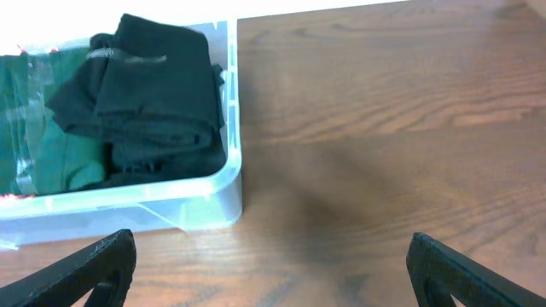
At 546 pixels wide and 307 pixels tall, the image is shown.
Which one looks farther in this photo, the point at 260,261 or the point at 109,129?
the point at 260,261

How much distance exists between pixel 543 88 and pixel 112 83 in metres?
0.590

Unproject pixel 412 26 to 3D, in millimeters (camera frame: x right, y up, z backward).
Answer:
(278, 247, -537)

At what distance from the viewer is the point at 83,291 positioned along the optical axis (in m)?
0.070

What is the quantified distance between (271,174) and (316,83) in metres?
0.187

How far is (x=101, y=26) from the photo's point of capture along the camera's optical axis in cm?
57.7

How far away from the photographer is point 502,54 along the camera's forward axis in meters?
0.473

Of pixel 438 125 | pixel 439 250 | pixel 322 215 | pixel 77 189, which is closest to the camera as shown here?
pixel 439 250

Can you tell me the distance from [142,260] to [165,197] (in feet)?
0.503

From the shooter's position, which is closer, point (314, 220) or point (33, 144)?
point (33, 144)

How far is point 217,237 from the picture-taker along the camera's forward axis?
0.327m

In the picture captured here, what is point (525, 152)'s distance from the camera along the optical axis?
362 mm

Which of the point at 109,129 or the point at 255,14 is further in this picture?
the point at 255,14

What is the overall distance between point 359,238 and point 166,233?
0.748ft

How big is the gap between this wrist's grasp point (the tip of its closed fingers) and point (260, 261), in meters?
0.231

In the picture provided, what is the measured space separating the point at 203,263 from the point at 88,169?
0.508 ft

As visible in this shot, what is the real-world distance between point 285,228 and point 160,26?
282 millimetres

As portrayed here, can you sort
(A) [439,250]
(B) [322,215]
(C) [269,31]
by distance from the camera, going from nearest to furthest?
(A) [439,250], (B) [322,215], (C) [269,31]

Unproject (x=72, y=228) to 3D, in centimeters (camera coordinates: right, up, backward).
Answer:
(-21.6, -8.4, -29.9)

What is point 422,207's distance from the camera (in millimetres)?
330

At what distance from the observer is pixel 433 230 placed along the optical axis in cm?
31.4

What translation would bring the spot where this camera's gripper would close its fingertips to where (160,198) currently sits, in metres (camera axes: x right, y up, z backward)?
(-0.084, -0.001, -0.118)

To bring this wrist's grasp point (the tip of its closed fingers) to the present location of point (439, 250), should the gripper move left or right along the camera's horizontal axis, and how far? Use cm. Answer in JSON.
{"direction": "right", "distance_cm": 4.9}

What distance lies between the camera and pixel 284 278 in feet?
0.975

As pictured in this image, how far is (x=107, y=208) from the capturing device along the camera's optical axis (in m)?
0.245

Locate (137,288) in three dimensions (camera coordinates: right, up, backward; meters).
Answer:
(-0.146, -0.150, -0.301)

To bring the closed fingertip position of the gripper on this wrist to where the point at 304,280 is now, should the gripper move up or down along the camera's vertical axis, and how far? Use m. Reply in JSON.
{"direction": "down", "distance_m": 0.102}
